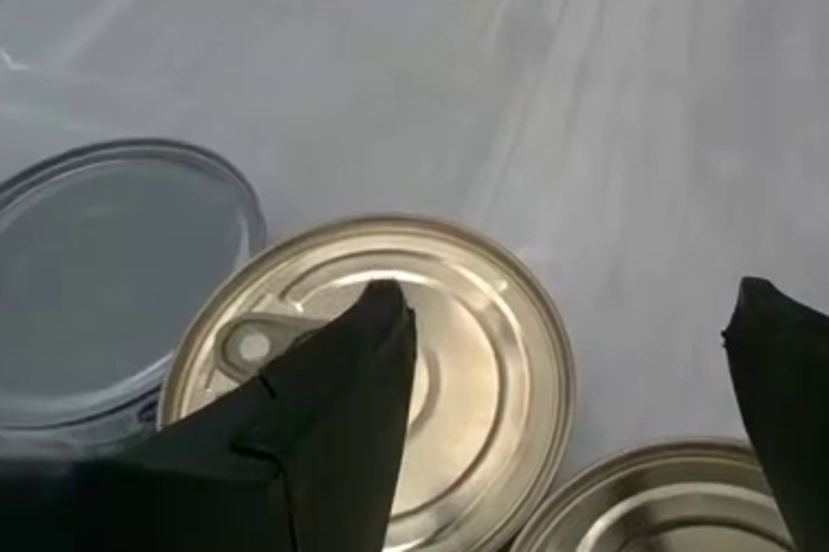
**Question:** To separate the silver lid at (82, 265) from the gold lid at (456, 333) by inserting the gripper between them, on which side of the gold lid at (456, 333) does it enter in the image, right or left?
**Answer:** Left.

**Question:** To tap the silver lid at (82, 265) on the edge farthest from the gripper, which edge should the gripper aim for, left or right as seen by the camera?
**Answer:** Left.

